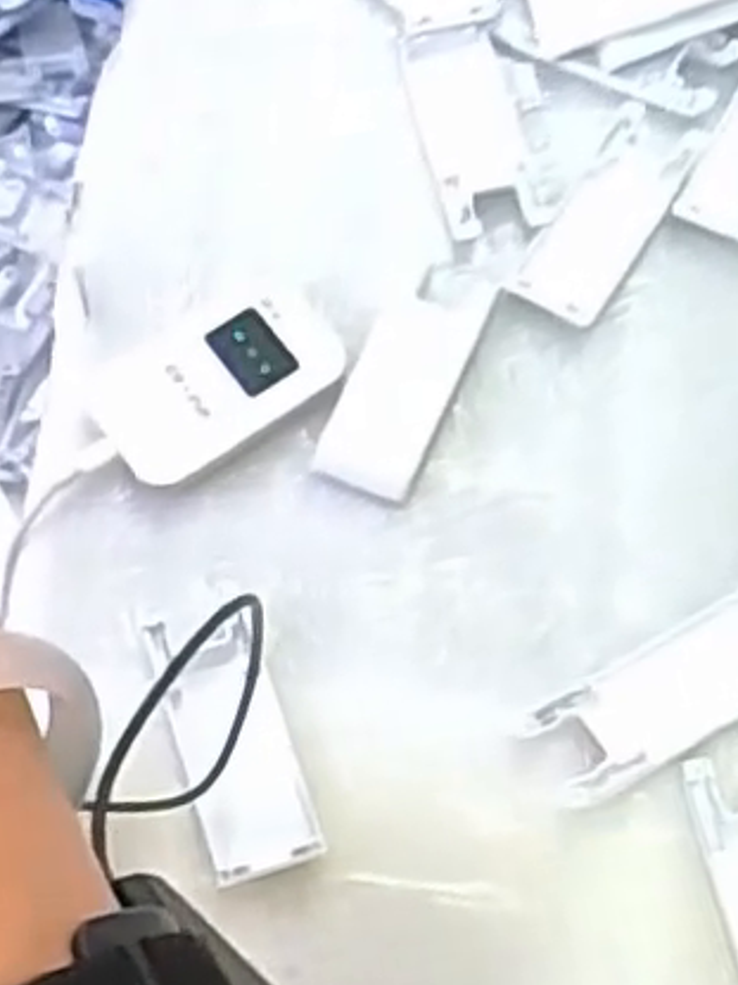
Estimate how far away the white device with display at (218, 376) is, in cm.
56.6
